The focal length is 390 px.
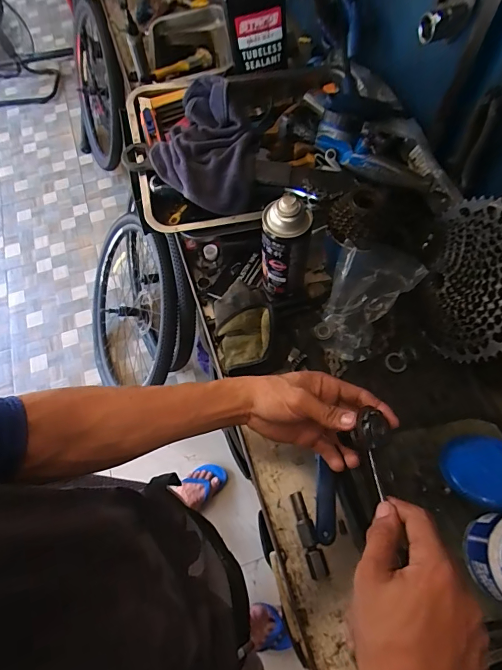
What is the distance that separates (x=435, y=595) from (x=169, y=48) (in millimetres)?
1137

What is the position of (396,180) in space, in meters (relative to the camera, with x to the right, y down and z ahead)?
(0.220, -0.234, 0.596)

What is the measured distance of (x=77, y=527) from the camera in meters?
0.301

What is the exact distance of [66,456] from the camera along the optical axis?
36.8 centimetres

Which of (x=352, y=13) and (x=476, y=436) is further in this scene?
(x=352, y=13)

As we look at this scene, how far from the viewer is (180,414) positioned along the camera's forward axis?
40.9cm

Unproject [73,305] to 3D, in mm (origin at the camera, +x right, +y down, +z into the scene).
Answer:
(-735, -121, 1633)

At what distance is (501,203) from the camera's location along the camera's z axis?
0.457 metres

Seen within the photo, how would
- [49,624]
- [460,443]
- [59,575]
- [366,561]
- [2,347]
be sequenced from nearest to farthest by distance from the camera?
1. [49,624]
2. [59,575]
3. [366,561]
4. [460,443]
5. [2,347]

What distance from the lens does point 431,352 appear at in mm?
561

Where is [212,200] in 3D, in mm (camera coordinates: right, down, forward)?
(-56, -197, 577)

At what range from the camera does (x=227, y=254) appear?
2.140 feet

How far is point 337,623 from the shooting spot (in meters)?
0.438

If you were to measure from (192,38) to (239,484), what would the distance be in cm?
123.2

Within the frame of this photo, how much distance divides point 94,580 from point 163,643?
0.081 metres

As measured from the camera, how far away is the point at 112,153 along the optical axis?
1836 millimetres

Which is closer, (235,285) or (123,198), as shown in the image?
(235,285)

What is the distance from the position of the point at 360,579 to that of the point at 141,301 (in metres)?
1.198

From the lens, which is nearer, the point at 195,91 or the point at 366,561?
the point at 366,561

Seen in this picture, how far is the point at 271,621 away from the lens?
43.90 inches

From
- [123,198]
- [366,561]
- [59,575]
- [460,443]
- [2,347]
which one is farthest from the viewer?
[123,198]

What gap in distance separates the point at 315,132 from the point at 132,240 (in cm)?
93.8

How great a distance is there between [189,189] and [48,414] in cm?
36.4
